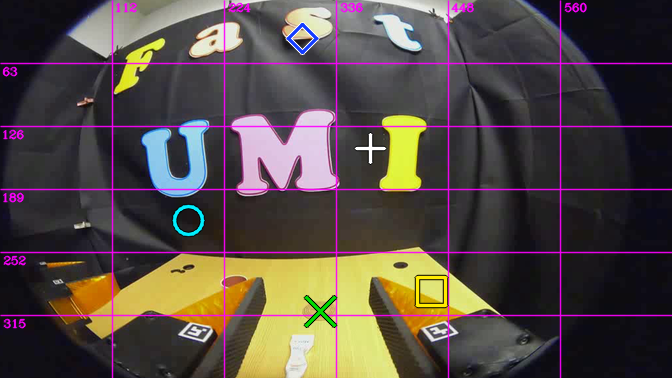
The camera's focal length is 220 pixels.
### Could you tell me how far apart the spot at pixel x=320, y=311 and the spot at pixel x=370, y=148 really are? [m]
Approximately 0.610 m.

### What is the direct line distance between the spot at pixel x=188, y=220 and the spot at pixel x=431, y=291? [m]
Approximately 0.936 m.

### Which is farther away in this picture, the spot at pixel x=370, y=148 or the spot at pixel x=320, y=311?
The spot at pixel x=370, y=148.

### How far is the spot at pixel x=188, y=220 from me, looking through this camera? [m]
Approximately 0.715 m.

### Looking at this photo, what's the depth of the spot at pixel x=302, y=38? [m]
Approximately 0.614 m.

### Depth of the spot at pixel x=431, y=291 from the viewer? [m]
Approximately 0.519 m.

